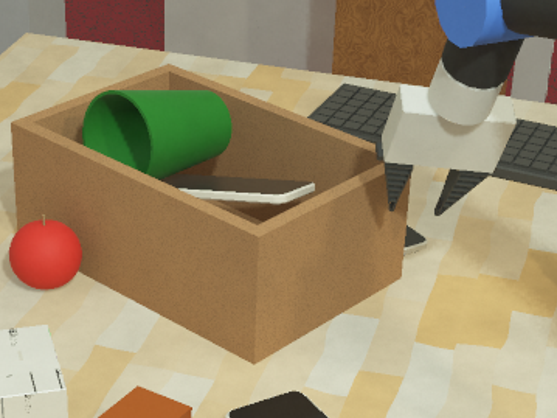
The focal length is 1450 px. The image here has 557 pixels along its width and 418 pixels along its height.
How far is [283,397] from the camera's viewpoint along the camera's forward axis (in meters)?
1.139

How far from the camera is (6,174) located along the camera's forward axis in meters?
1.483

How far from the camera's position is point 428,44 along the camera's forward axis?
8.978ft

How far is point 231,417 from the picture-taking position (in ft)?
3.649

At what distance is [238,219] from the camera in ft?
3.808

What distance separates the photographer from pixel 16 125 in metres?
1.304

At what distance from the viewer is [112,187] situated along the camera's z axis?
1.240m

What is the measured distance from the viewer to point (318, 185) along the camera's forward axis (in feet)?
4.396

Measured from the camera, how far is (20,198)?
133.8 cm
